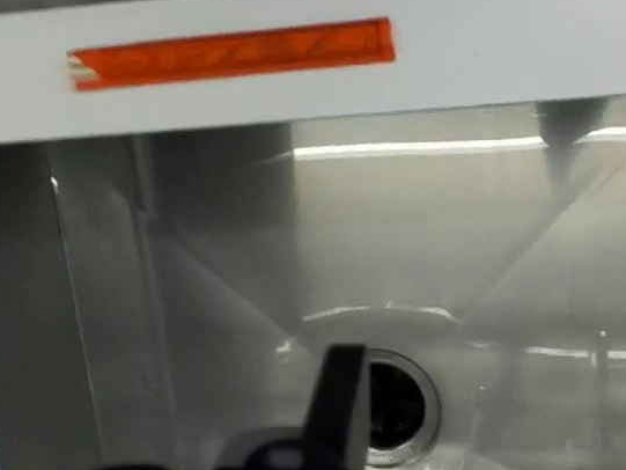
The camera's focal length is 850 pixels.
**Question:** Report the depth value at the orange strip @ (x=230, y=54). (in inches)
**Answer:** Approximately 23.1 in

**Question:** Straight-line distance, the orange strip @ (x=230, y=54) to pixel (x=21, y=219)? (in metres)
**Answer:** Approximately 0.287 m

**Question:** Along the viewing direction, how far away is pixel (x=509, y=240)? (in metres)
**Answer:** Approximately 0.719 m

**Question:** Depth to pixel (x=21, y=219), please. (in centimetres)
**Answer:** Approximately 77.1 cm

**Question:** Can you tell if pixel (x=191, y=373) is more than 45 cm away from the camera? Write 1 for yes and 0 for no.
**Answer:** 1

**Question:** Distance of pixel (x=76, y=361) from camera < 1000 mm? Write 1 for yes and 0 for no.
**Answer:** 1

